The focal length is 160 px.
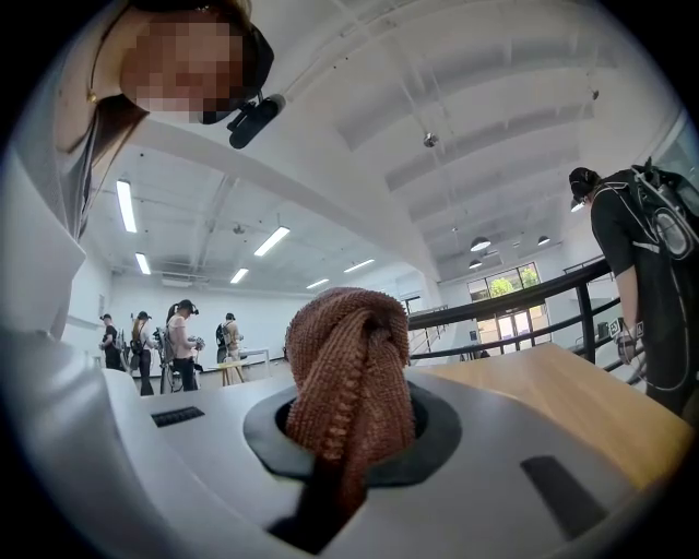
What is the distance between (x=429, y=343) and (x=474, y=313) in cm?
323.9

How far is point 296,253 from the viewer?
5459mm

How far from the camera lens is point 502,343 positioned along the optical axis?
2.413ft

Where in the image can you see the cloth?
[351, 359]

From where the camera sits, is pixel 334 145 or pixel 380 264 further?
pixel 380 264

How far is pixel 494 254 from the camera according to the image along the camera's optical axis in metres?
5.52

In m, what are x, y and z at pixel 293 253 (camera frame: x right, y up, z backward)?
(-2.074, 0.942, -5.420)

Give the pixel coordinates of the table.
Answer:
(557, 392)

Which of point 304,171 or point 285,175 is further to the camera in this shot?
point 304,171

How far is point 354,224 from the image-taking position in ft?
6.68

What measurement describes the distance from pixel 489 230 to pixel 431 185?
366.1 cm

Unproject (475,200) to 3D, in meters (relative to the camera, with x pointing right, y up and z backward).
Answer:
(3.375, 2.253, -3.713)

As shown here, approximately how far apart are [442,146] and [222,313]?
8.05 metres

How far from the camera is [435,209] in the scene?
4.21m

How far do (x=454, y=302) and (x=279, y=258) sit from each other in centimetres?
752.4

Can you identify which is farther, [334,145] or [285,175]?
[334,145]

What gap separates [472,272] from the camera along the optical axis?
248.17 inches

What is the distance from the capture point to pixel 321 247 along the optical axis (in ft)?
17.72

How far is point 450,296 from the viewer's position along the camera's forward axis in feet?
22.74

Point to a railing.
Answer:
(513, 300)
